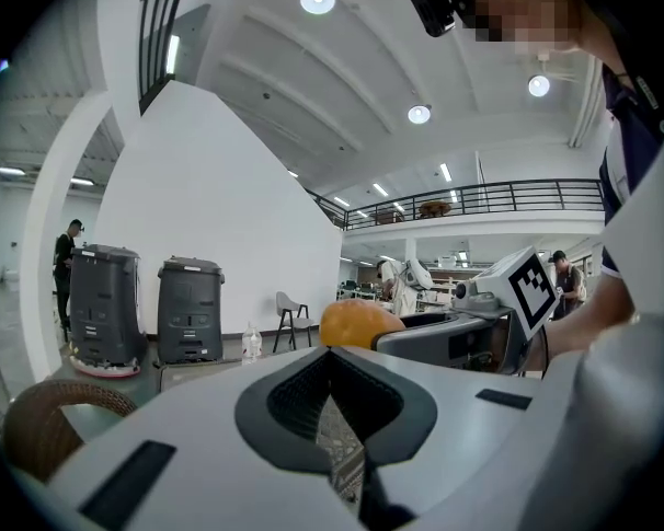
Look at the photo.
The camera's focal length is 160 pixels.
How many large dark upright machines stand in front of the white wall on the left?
There are two large dark upright machines.
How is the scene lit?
Brightly, by ceiling lights
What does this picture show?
A wide-angle view from a gripper in a large white indoor space, with a round orange object ahead, another gripper-like device bearing a black-and-white marker, and people and dark wheeled machines in the background.
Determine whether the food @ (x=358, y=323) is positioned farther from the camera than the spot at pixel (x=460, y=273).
No
